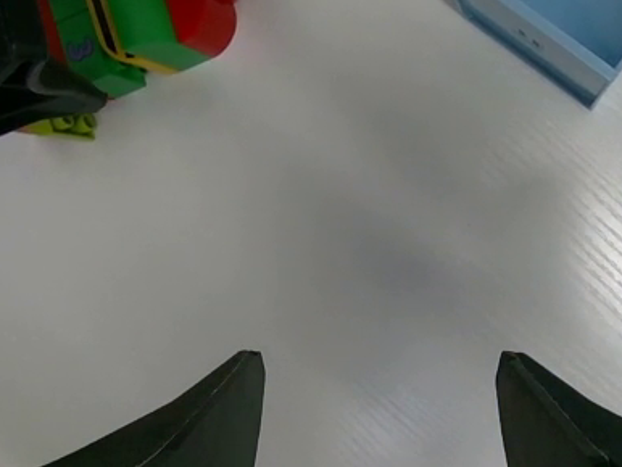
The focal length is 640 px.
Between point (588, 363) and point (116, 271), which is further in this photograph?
point (116, 271)

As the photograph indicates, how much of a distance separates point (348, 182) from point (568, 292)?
0.114 m

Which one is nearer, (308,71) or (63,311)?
(308,71)

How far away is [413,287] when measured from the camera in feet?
0.975

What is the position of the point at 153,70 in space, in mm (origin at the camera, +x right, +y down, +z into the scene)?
(-75, -79, 323)

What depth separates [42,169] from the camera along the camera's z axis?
1.196ft

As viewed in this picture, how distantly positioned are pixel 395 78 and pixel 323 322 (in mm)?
122

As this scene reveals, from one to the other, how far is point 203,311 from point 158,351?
36mm

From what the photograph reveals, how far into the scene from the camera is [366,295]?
305 mm

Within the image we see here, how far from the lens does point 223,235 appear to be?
0.330 metres

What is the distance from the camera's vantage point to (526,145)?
277mm

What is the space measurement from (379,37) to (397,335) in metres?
0.140

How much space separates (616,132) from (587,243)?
0.163 feet

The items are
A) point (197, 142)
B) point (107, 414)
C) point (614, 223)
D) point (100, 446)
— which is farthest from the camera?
point (107, 414)

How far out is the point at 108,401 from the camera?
35.8cm

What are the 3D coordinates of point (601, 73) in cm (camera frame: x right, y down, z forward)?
(9.4, -5.2, 19.9)

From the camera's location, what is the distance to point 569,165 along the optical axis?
0.271 metres

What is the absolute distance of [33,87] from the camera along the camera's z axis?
9.16 inches

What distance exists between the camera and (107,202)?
1.154ft

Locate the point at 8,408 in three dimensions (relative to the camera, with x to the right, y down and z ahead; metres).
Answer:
(-0.173, 0.101, 0.381)

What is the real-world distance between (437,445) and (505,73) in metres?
0.177

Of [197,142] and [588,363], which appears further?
[197,142]

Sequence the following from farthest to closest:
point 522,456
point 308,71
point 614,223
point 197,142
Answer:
1. point 197,142
2. point 308,71
3. point 614,223
4. point 522,456
